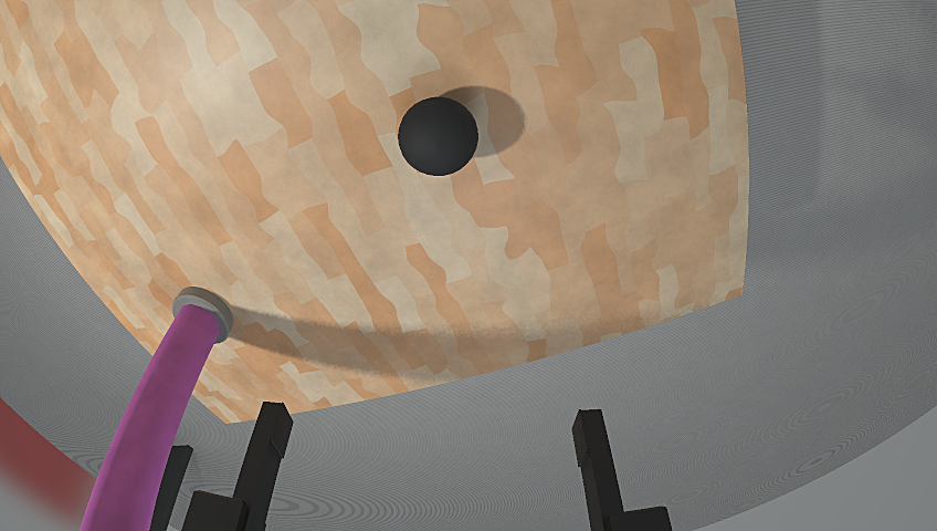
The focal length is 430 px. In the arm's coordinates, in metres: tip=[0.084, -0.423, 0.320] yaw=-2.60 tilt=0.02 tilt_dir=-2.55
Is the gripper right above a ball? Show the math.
Ball: pixel (438, 136)
Spot straight below the gripper: (445, 139)
Error right in the image ≈ -0.005 m
Error up in the image ≈ 0.003 m
Image right, in the arm's axes = (cos(yaw), sin(yaw)) = (cos(-2.60), sin(-2.60)) = (-0.857, -0.516)
Image up, in the arm's axes = (-sin(yaw), cos(yaw)) = (0.516, -0.857)
Move = error right × image right + error up × image up = -0.005 × (-0.857, -0.516) + 0.003 × (0.516, -0.857) = (0.006, 0.000) m
New position = tip + move = (0.084, -0.423) + (0.006, 0.000) = (0.090, -0.423) m
Distance to move = √(0.006² + 0.000²) = 0.006 m
Lined up (within 0.02 m)? 0.006 < 0.02, so yes
